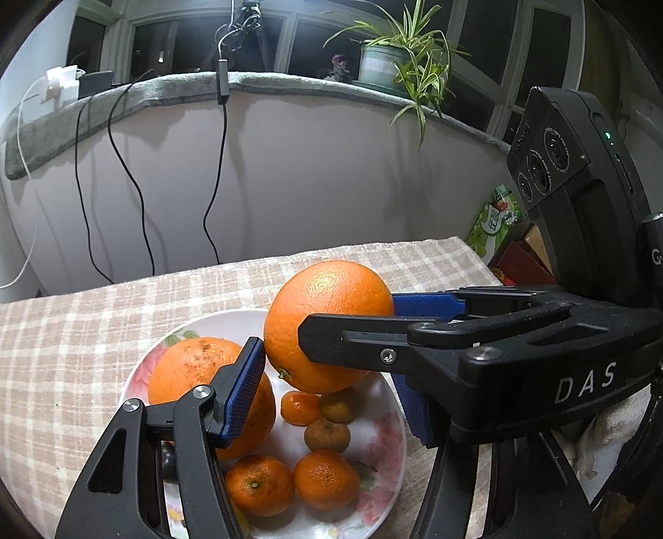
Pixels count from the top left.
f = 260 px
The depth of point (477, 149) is 49.4 centimetres.
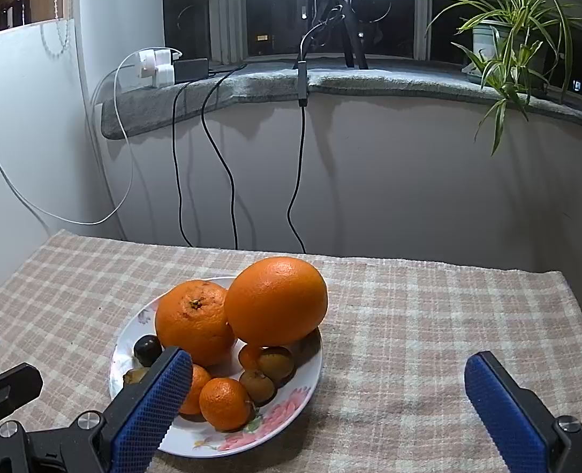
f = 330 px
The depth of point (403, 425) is 20.2 centimetres.
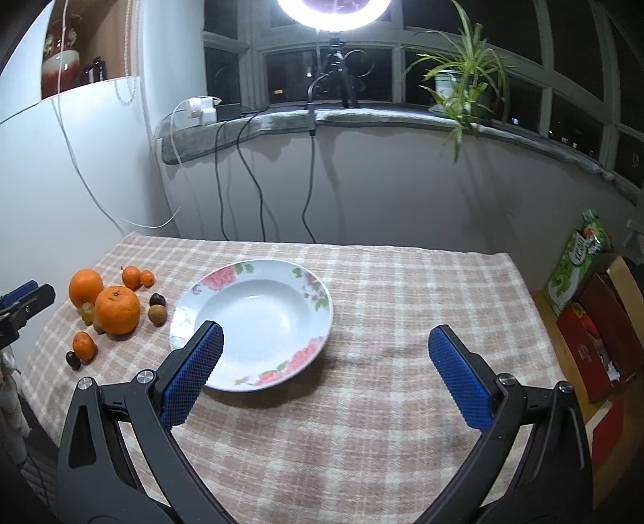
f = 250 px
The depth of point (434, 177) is 46.2 centimetres.
